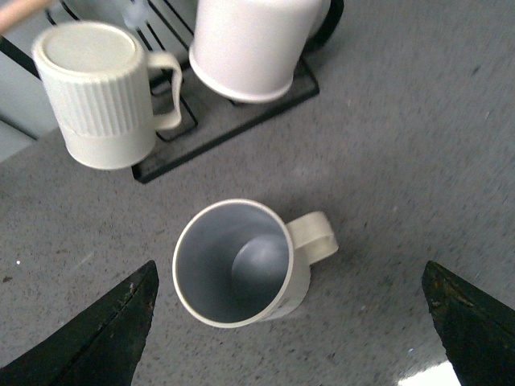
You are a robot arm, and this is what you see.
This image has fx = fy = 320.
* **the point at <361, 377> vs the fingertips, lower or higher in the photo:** lower
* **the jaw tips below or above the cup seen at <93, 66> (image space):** below
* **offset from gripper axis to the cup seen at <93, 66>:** 12.8 centimetres left; 3.6 centimetres up
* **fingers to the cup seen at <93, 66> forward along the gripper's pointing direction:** 17.1 centimetres
